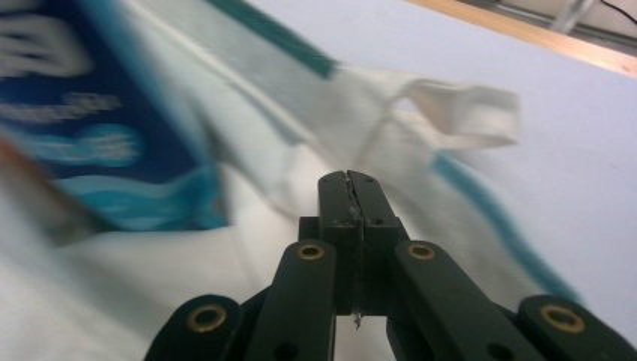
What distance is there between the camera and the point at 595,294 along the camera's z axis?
0.529 ft

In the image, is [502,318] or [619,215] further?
[619,215]

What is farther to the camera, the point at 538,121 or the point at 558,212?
the point at 538,121

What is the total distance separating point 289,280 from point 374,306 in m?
0.03

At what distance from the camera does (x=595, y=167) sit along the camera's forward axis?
20.0cm

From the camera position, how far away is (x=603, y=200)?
18.7cm

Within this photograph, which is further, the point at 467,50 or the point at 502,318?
the point at 467,50

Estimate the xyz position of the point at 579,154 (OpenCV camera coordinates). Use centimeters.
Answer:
(16.7, -1.7, 20.6)

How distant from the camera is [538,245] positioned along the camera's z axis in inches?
6.92

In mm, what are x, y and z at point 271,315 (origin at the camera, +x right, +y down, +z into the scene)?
(-8, 23, 55)

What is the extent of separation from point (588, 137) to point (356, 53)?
17.4 centimetres

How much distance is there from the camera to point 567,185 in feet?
0.64

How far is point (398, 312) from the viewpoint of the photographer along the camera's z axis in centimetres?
7.4

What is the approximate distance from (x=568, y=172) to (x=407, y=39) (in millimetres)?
159

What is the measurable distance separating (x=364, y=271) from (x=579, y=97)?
24.7cm

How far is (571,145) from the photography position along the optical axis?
0.688 feet

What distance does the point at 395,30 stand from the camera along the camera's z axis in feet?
0.94
